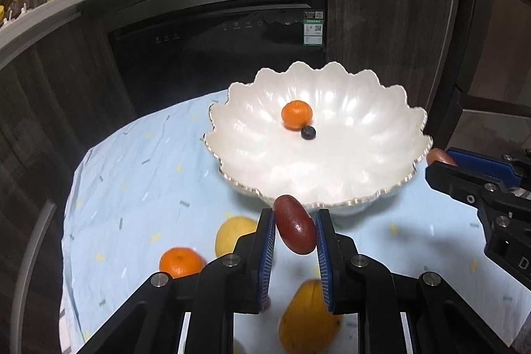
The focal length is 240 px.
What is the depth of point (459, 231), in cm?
22.7
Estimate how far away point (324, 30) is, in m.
0.492
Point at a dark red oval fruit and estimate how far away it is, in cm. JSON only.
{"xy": [294, 223], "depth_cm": 11.3}
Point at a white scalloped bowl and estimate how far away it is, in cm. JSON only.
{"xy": [367, 148], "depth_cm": 32.7}
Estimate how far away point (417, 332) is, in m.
0.053
